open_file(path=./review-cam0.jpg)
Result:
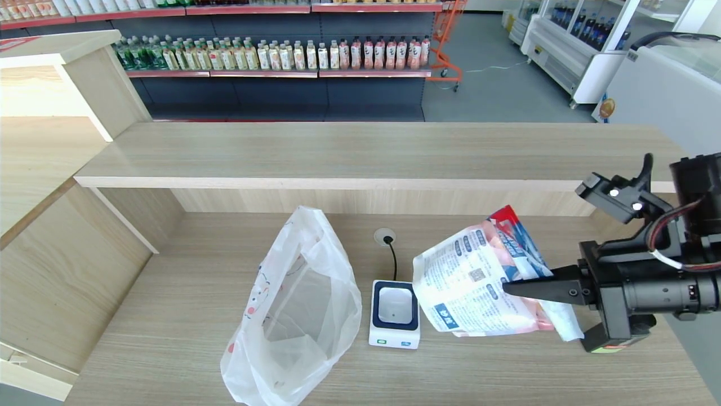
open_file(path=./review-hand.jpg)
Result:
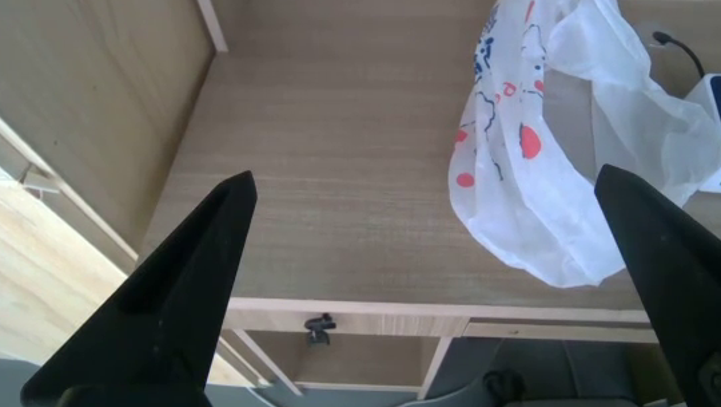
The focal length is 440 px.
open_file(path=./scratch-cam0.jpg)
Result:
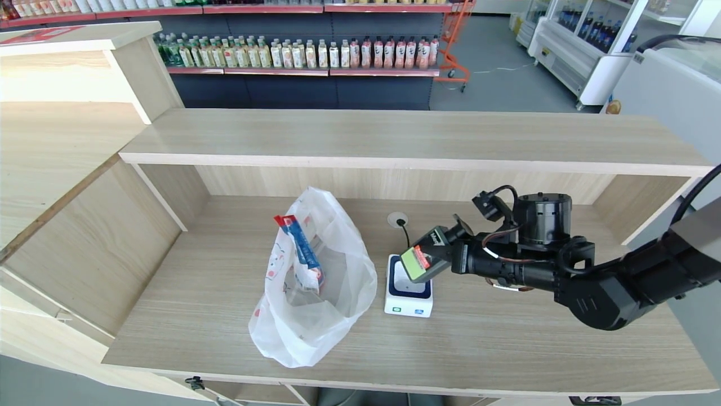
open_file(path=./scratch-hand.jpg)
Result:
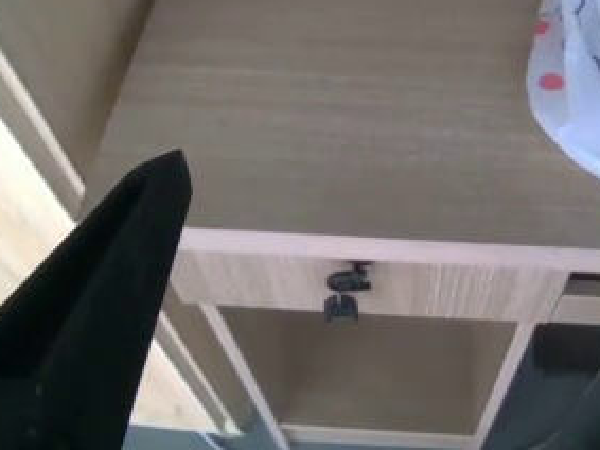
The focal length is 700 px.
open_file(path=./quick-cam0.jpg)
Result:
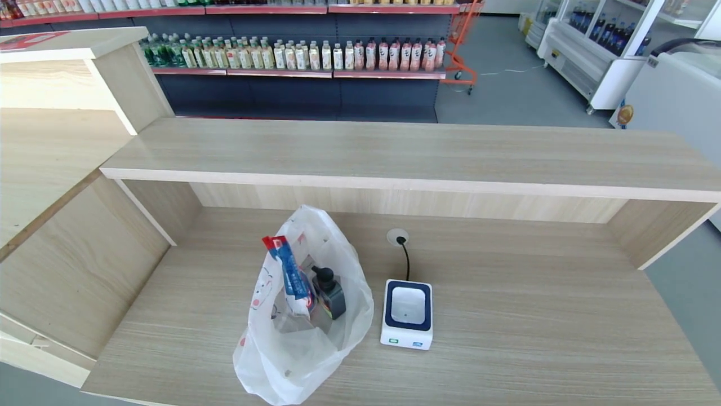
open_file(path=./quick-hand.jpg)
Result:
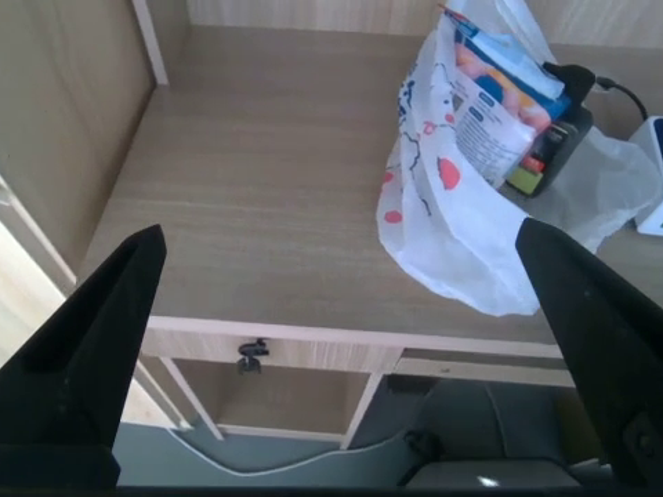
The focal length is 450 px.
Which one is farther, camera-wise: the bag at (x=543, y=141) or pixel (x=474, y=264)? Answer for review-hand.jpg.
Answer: Pixel (x=474, y=264) is the farther one.
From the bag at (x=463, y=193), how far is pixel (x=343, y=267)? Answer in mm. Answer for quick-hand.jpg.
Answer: My estimate is 121 mm.
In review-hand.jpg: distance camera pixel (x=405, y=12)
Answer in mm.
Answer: It's 583 mm away.
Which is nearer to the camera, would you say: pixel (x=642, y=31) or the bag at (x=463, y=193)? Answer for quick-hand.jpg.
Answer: The bag at (x=463, y=193), I think.
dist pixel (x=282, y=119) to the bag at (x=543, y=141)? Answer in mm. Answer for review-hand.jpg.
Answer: Close to 278 mm.
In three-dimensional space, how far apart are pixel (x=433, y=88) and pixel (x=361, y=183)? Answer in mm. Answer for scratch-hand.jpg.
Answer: Roughly 91 mm in a straight line.
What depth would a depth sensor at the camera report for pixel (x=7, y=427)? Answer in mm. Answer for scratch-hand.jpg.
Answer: Depth: 80 mm.
